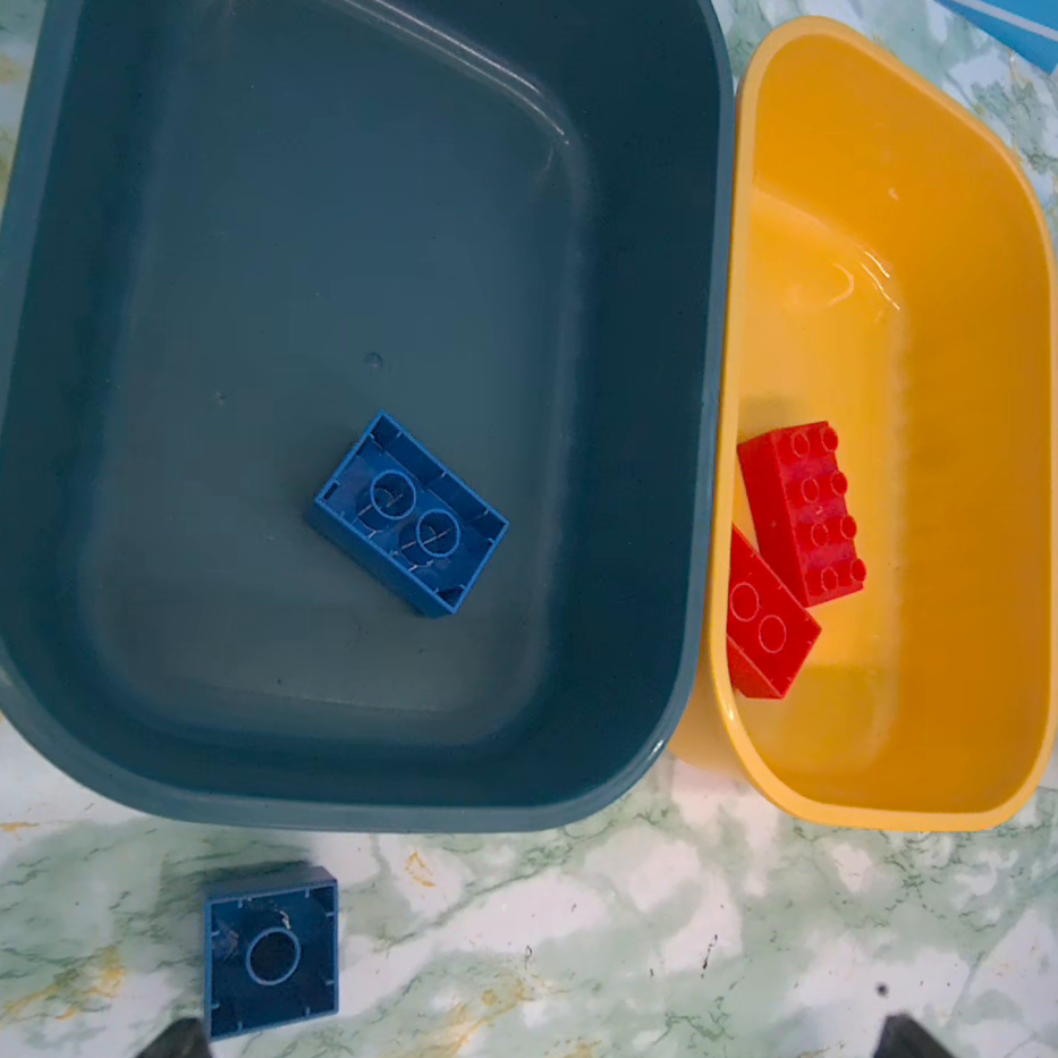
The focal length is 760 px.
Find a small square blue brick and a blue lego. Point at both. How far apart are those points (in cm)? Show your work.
Small square blue brick: pixel (276, 912), depth ≈ 19.8 cm
Blue lego: pixel (396, 510), depth ≈ 22.0 cm
Difference in the image plane ≈ 10.4 cm
Depth difference = 22.0 − 19.8 = 2.2 cm
Straight-line distance = √(difference in the image plane² + depth difference²) = √(10.4² + 2.2²) = 10.6 cm
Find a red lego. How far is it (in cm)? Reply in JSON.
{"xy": [789, 463], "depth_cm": 28.2}
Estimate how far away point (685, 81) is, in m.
0.23
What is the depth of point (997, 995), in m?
0.35
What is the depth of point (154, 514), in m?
0.20
